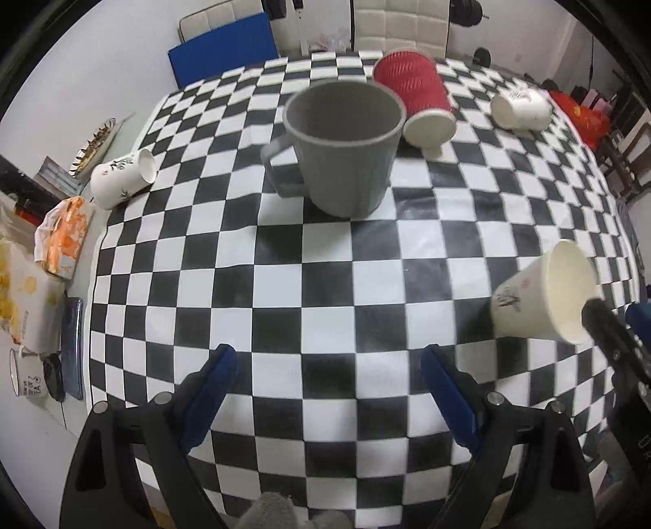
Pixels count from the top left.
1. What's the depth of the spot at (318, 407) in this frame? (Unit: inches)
Maybe 7 in.
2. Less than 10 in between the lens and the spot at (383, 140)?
yes
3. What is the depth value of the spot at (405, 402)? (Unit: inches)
7 in.
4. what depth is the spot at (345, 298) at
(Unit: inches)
Estimated at 8 in.
